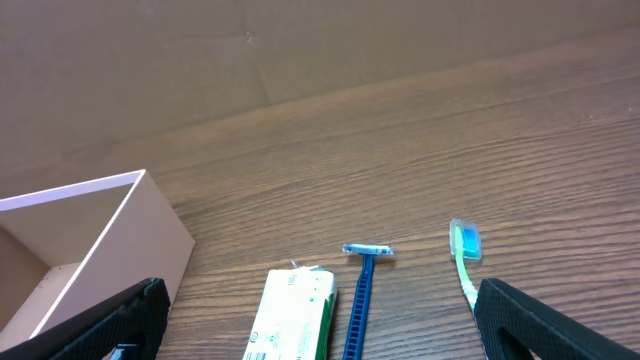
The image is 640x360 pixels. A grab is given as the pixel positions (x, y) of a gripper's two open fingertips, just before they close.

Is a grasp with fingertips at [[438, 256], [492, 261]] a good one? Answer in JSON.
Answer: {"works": true}

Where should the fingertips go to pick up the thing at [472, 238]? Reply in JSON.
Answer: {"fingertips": [[440, 264], [488, 235]]}

